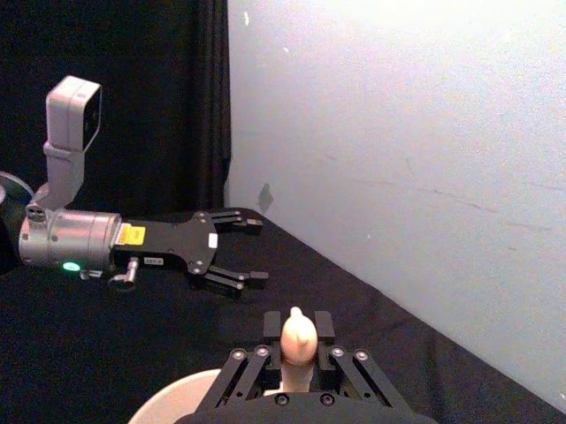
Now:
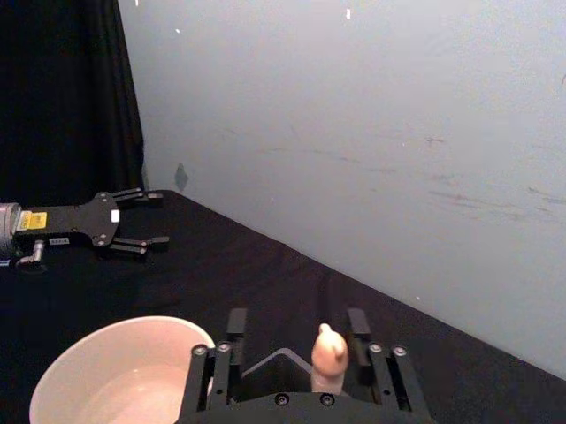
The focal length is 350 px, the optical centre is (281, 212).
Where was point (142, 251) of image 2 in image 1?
[239, 286]
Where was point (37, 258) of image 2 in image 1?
[131, 278]
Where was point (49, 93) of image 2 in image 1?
[153, 103]
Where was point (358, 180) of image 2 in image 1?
[489, 233]
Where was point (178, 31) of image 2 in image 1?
[286, 50]
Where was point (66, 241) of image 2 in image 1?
[160, 262]
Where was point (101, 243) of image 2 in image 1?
[196, 270]
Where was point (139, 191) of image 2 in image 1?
[237, 214]
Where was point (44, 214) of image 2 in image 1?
[143, 229]
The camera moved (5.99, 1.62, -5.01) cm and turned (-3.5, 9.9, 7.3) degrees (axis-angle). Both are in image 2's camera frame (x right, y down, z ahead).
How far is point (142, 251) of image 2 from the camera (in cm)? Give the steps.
Same point in image 1: (239, 286)
Lens distortion: small
Corrected for the turn = (239, 286) rotated by (3.5, -9.9, -7.3) degrees = (186, 275)
Parallax in x = 186 - 142 = 44 px
Pixels from centre = 186 - 281 = -95 px
Depth = (focal length * move right - pixels from centre * move ahead) / parallax = (350 * 5.99 - (-95) * (-5.01)) / 44 = (2096.5 - 475.95) / 44 = 1620.55 / 44 = 36.8 cm
